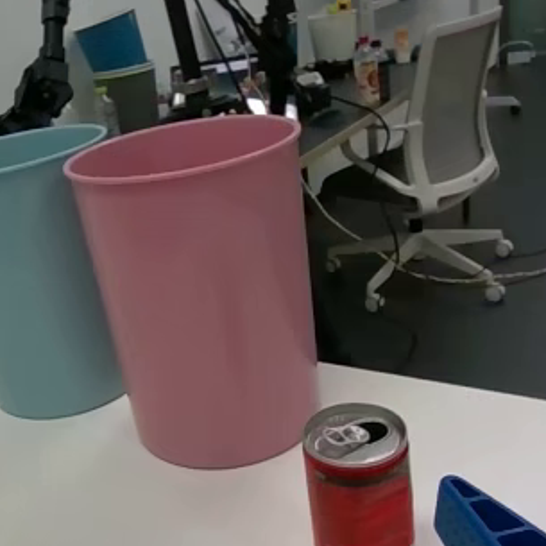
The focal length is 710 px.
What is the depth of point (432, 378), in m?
2.090
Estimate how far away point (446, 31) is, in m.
2.090
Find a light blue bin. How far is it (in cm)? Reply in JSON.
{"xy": [22, 267], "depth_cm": 55.0}
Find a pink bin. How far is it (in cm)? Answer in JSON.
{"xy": [206, 285], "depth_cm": 44.5}
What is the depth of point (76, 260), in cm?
56.3
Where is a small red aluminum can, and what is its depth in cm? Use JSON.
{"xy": [360, 511], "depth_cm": 34.0}
